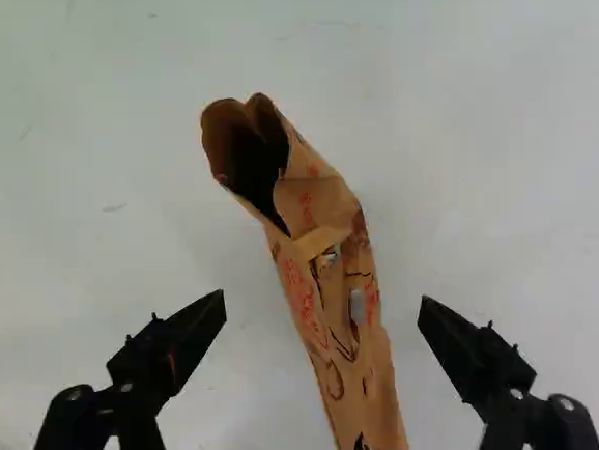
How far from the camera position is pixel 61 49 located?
0.571 metres

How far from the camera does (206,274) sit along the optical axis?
55.4cm

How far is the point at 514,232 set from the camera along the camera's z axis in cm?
48.3

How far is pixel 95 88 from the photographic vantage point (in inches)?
22.28

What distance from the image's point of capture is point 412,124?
50.1 centimetres

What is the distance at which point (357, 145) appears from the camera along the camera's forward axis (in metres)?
0.513

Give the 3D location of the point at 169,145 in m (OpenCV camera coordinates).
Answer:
(-0.268, -0.163, 0.553)

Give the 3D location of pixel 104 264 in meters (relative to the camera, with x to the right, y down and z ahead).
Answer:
(-0.432, 0.091, 0.579)

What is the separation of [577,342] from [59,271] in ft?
3.890

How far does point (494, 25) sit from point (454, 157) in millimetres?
270

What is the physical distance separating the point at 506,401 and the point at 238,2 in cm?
70.4

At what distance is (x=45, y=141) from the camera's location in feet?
1.915

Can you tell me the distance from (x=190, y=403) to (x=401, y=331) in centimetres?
52.0

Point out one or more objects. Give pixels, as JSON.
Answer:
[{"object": "bag", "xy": [329, 287]}]

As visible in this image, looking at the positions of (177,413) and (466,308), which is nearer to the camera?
(466,308)

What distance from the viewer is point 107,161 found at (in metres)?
0.570
